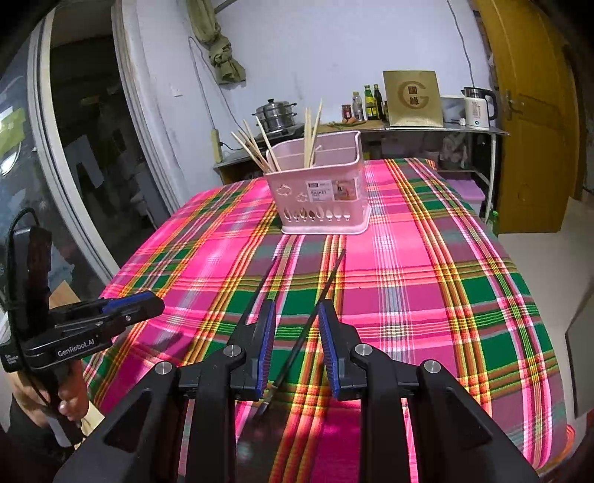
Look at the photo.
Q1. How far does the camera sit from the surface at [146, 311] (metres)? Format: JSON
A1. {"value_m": 0.16}

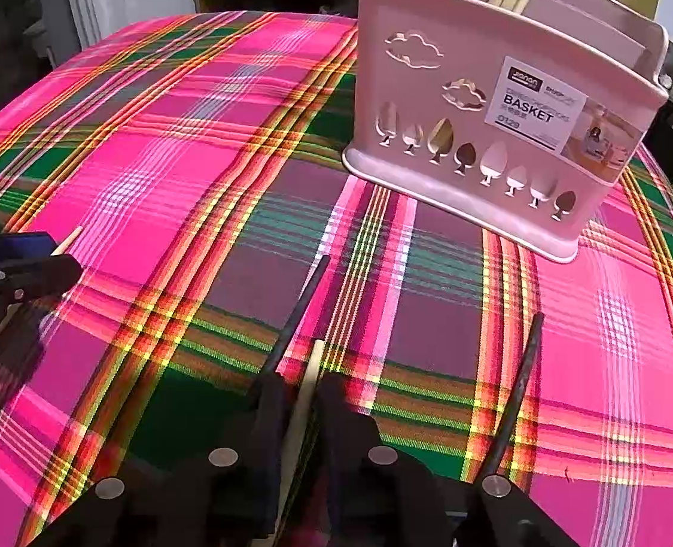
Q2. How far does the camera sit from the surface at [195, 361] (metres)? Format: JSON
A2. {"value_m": 0.13}

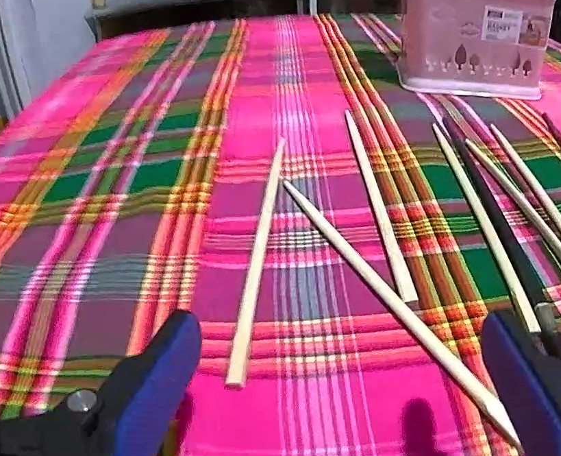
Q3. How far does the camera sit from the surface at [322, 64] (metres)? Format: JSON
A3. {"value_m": 0.44}

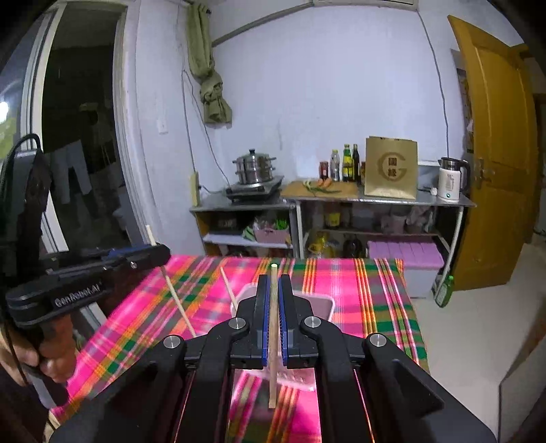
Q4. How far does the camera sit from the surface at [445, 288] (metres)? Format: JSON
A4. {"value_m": 0.98}

